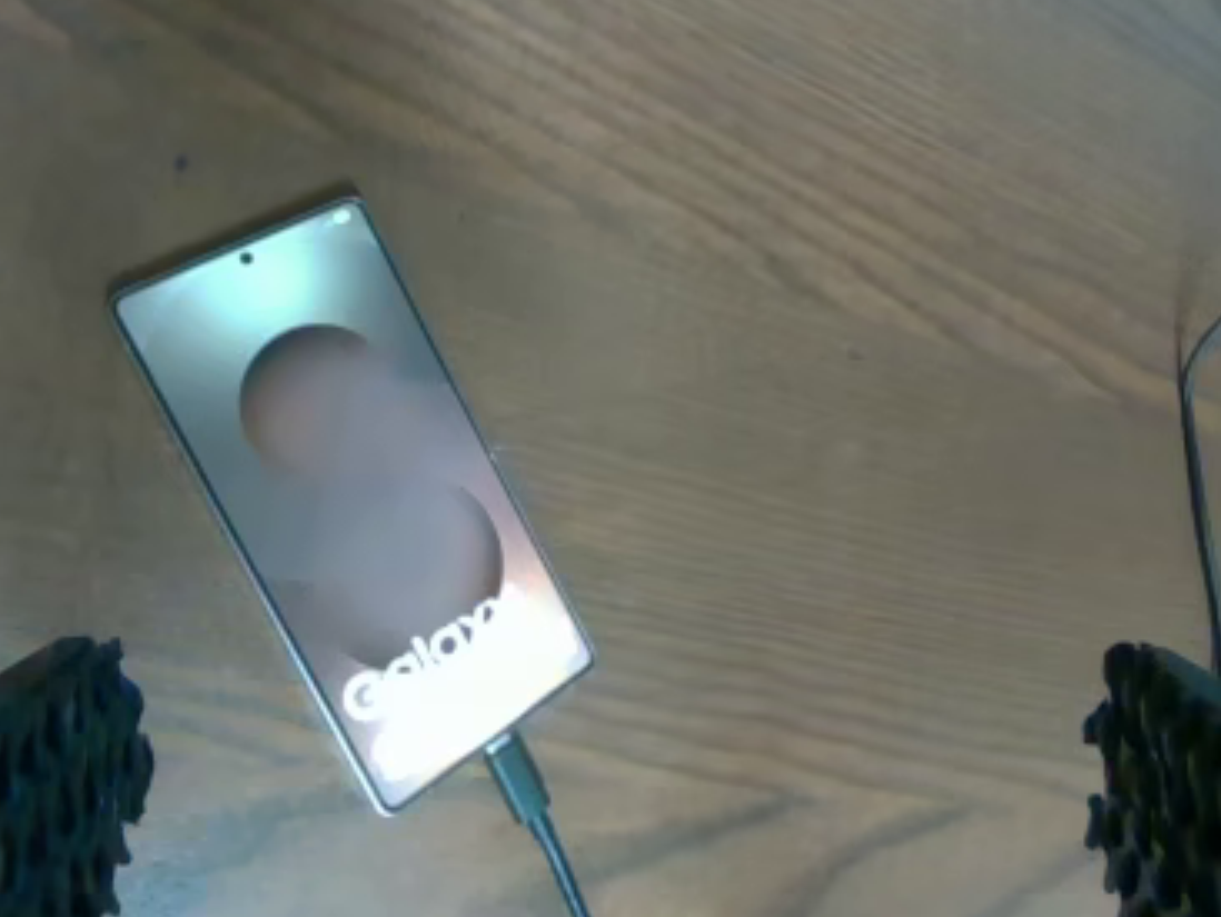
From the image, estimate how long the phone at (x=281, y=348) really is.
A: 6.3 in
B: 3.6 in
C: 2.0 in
A
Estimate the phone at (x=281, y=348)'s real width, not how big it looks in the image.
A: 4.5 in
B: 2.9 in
B
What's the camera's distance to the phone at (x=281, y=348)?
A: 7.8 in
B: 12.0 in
B
